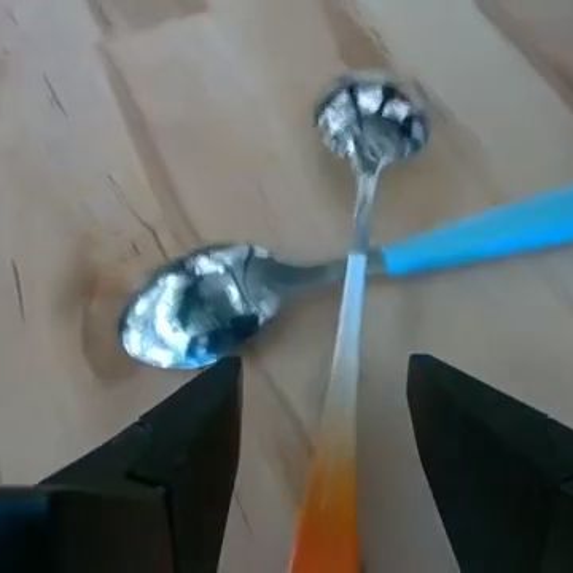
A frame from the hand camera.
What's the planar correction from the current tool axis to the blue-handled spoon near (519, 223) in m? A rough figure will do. right by 0.05 / up by 0.03
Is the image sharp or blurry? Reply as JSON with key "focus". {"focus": "blurry"}
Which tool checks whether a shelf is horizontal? a spirit level
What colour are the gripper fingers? black
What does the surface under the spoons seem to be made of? wood
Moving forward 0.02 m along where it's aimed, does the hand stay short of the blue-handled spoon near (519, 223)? Yes.
